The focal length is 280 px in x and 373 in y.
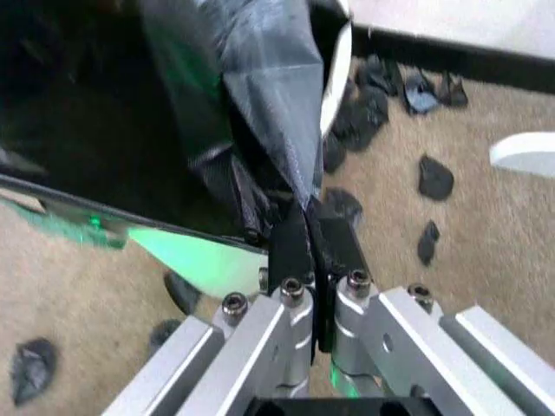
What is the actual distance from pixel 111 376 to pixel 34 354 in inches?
4.53

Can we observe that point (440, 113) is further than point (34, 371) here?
Yes

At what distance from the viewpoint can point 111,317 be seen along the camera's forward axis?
40.1 cm

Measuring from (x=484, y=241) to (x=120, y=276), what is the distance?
560mm

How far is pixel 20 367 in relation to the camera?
381 mm

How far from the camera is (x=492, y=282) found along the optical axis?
0.412 m

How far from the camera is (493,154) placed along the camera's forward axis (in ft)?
1.552

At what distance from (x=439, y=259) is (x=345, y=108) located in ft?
0.812

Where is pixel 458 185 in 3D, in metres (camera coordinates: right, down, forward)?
(0.307, -0.030, 0.468)

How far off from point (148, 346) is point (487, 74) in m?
0.673

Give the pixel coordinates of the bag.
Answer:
[260,96]

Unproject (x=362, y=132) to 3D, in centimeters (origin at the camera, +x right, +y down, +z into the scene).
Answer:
(15.8, -10.4, 50.3)

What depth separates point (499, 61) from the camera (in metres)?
0.496

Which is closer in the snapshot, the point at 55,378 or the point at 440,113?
the point at 55,378

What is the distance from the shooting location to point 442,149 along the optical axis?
0.492 m

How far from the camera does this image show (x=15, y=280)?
428 millimetres

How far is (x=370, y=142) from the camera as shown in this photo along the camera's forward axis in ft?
1.648
